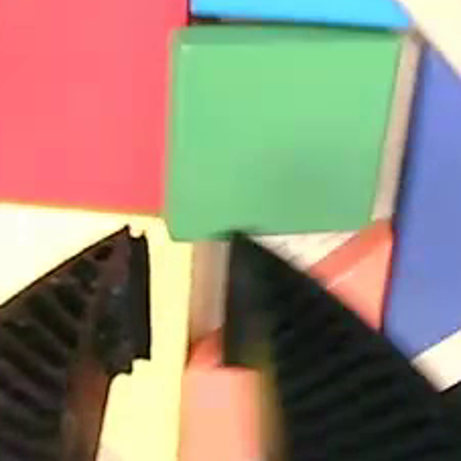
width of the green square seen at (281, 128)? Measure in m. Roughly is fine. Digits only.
0.04
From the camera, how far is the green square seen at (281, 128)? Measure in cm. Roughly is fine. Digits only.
15
